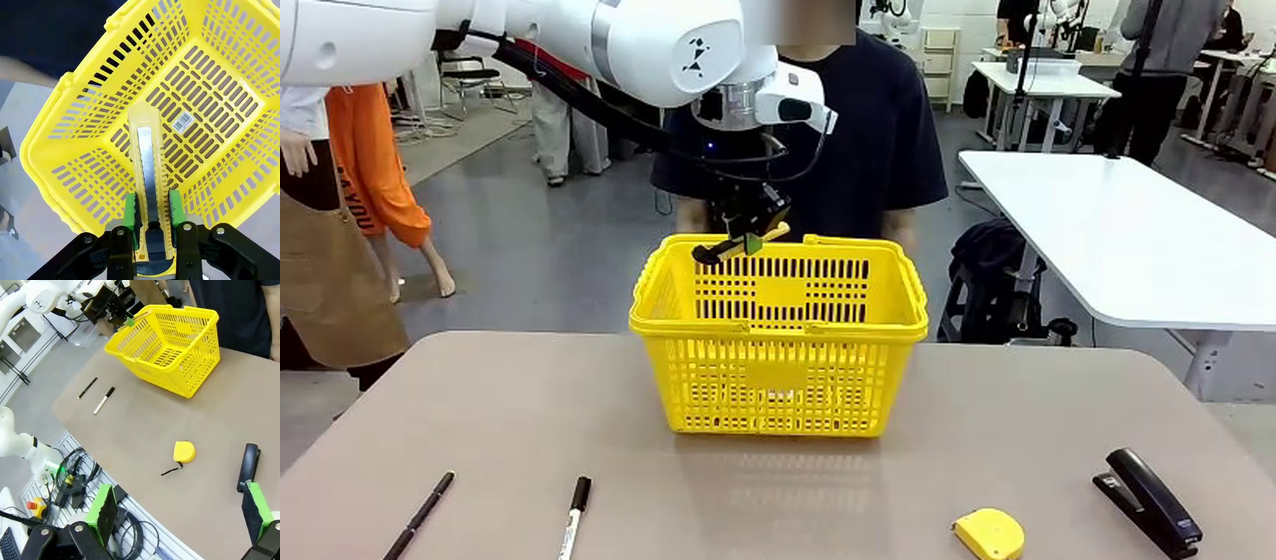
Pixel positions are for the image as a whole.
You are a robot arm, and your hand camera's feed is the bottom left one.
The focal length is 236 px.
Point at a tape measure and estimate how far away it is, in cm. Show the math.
Location: (184, 451)
Opposite edges: (173, 452), (195, 452)
Size in pixels = 195 − 173 = 22 px
Real size ≈ 6.2 cm
Distance from the camera = focal length × real size ÷ size in pixels = 236 × 6.2 ÷ 22 = 66.5 cm
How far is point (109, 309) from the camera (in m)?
0.589
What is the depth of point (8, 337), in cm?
320.1
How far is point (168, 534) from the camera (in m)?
0.691
